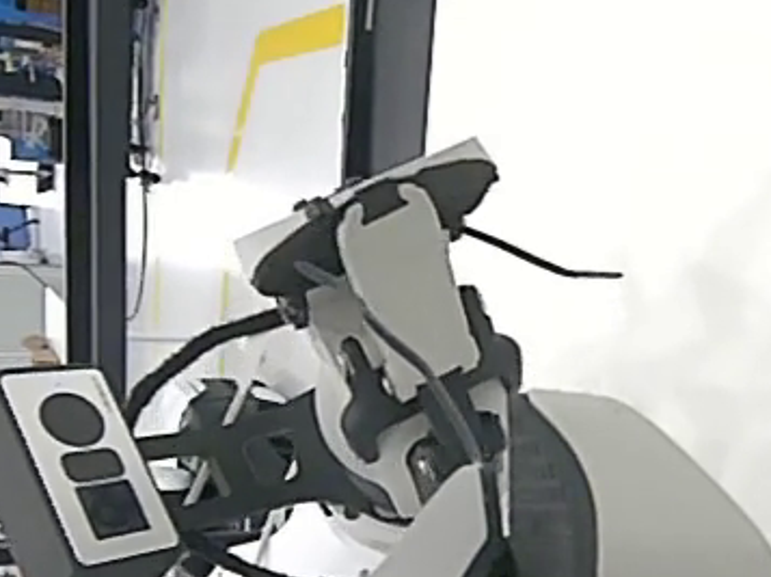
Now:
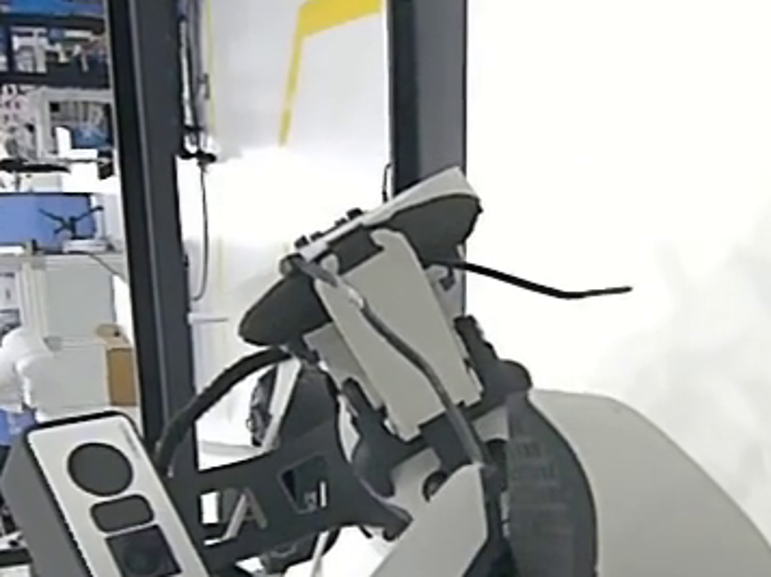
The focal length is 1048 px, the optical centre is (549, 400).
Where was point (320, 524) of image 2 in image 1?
[279, 499]
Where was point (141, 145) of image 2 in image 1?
[90, 154]
